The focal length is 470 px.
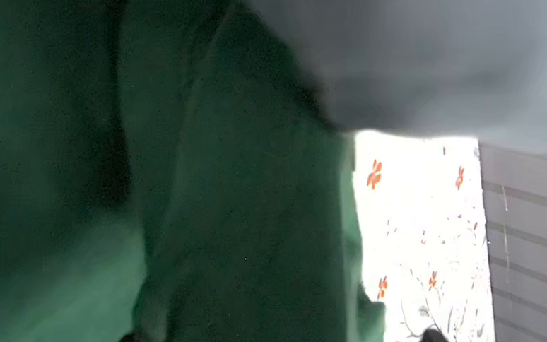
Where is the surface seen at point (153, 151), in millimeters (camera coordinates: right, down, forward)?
(-28, -5, 114)

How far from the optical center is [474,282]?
472 mm

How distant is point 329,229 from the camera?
0.091 metres

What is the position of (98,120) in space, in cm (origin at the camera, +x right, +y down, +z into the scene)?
(-4.5, -1.3, 12.3)

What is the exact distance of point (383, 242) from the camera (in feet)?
0.951

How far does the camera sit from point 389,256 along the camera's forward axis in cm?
30.1

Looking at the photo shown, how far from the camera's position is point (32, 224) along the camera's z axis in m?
0.117

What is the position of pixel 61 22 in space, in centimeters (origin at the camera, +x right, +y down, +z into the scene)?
(-5.1, -3.3, 11.1)

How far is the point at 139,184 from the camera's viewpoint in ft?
0.387

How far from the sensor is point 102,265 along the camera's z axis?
0.135 meters

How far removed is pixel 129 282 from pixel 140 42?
0.223 ft

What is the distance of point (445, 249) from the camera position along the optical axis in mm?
382

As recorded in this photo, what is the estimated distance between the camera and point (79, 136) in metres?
0.121
